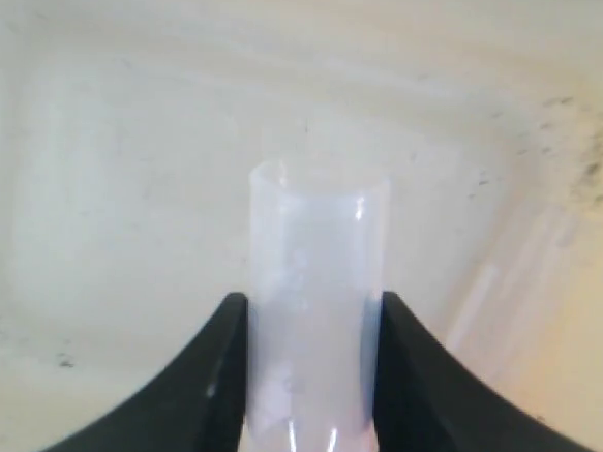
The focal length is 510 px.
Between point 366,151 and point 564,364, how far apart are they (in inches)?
4.48

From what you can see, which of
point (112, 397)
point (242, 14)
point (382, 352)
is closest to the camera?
point (382, 352)

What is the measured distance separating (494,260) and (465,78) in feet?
0.225

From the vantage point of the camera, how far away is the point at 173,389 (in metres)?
0.077

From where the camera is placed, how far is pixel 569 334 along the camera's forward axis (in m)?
0.197

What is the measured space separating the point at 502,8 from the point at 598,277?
0.105 metres

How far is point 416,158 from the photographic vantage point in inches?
7.18

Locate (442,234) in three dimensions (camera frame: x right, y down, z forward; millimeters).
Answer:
(53, 3, 191)

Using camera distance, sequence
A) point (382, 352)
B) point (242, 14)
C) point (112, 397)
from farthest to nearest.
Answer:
1. point (112, 397)
2. point (242, 14)
3. point (382, 352)

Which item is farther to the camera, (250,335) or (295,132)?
(295,132)

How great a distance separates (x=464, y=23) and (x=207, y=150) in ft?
0.322

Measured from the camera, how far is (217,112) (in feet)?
0.579

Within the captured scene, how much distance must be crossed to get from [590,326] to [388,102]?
11.6cm

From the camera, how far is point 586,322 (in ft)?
0.644

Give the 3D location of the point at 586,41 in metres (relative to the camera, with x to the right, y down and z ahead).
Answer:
(0.097, -0.063, 0.170)

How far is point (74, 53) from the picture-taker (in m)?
0.170

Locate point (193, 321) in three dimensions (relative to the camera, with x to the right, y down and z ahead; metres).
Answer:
(-0.041, 0.036, 0.200)

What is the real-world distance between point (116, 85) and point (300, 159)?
0.068 metres

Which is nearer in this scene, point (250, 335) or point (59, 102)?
point (250, 335)

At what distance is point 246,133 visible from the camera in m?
0.179

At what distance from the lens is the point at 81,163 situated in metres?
0.182

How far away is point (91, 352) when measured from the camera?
0.665 feet

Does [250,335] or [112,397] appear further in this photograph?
[112,397]
